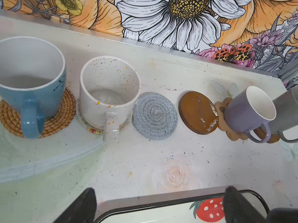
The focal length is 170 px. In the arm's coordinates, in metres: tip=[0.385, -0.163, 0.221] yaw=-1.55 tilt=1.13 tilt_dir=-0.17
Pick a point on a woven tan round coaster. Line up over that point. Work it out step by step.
Woven tan round coaster: pixel (57, 124)
Going straight down, the gripper lands at: (109, 220)
Gap right in the picture ≈ -0.105 m
Gap up in the picture ≈ 0.126 m
Picture right, in the arm's axes = (cos(yaw), sin(yaw)) = (cos(-1.55), sin(-1.55)) = (0.021, -1.000)
Picture up, in the arm's axes = (-sin(yaw), cos(yaw)) = (1.000, 0.021)
Move = gap right · picture right + gap up · picture up = -0.105 · (0.021, -1.000) + 0.126 · (1.000, 0.021) = (0.124, 0.108) m
New position = tip + move = (0.385, -0.163) + (0.124, 0.108) = (0.509, -0.055) m
Length of the move = √(0.124² + 0.108²) = 0.164 m
Already lined up (within 0.02 m)? 0.164 ≥ 0.02, so no
